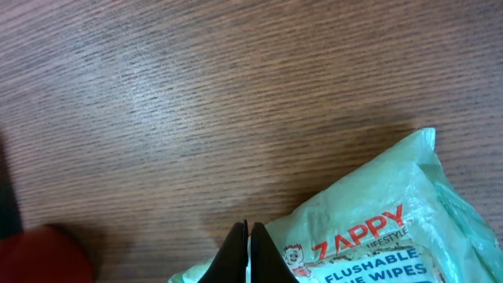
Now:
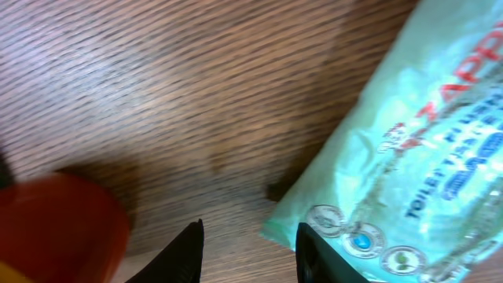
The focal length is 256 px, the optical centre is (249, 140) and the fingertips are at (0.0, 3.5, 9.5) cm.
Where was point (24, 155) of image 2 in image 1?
[31, 208]
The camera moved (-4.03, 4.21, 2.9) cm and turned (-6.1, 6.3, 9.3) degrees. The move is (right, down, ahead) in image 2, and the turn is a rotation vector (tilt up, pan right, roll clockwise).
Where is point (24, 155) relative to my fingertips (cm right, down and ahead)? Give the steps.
Same point in image 1: (31, 208)
Lens distortion: small
Without the rotation = (31, 208) rotated by (6.1, -6.3, -9.3) degrees = (-1, 224)
Disparity in y = 224 - 155 = 69 px
Pixels from centre = 224 - 140 = 84 px
Depth = (focal length * move down - pixels from centre * move ahead) / disparity = (256 * 4.21 - 84 * 2.9) / 69 = (1077.76 - 243.6) / 69 = 834.16 / 69 = 12.1 cm
Right of the camera: about -10.8 cm
Down from the camera: about 0.7 cm
Offset = (right, down, depth) - fingertips = (-10.8, 0.7, 12.1) - (0.0, 3.5, 9.5) = (-10.8, -2.8, 2.6) cm
Would closing now pinch that exact spot? no
